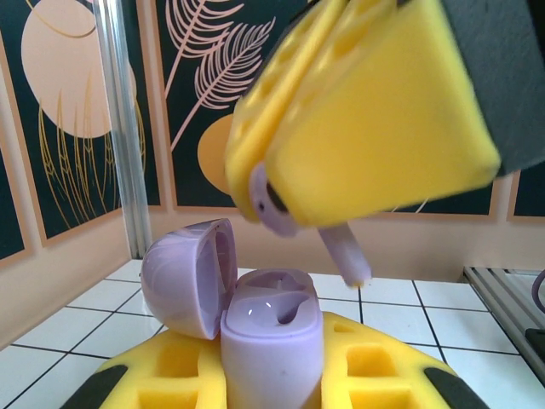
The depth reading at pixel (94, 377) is 6.1 centimetres.
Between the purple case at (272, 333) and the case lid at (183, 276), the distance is 2.0 centimetres.
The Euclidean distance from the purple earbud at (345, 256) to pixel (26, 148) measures 63.2 centimetres.
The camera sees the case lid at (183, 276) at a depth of 6.4 centimetres.
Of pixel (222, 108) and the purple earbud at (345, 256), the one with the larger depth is pixel (222, 108).
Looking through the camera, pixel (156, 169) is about 77.7 centimetres away.
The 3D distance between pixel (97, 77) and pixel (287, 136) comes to 76.8 centimetres.
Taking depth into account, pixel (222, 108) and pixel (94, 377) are 69.1 centimetres apart.
